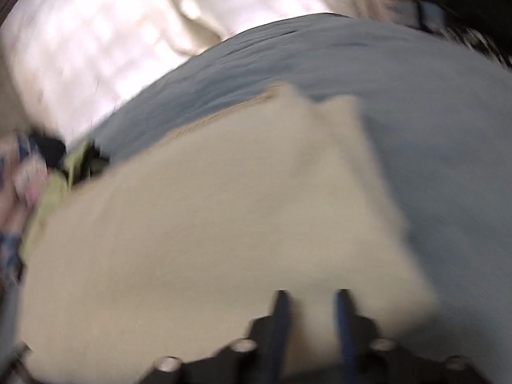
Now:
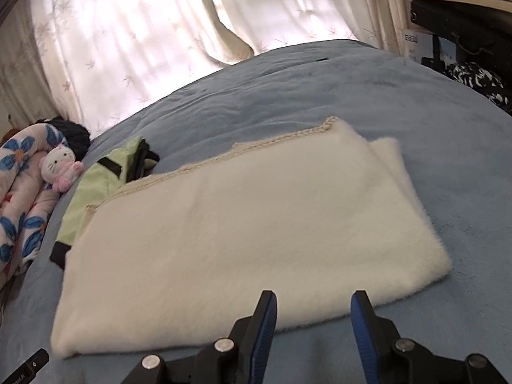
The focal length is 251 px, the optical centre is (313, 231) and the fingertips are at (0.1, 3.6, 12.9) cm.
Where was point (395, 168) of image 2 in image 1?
[348, 132]
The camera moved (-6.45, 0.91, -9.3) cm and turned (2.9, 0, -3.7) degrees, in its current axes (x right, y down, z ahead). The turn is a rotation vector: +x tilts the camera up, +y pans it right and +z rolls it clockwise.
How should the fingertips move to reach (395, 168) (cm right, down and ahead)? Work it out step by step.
In image 1: (348, 132)
Lens distortion: too large to triangulate
Depth by eye ≈ 28.5 cm
Right of the camera ≈ 10.0 cm
Down from the camera ≈ -7.7 cm
Offset = (right, down, depth) − fingertips = (10.0, -7.7, 28.5) − (0.1, 3.6, 12.9) = (9.9, -11.3, 15.6) cm
Is that point where the fingertips would close? no
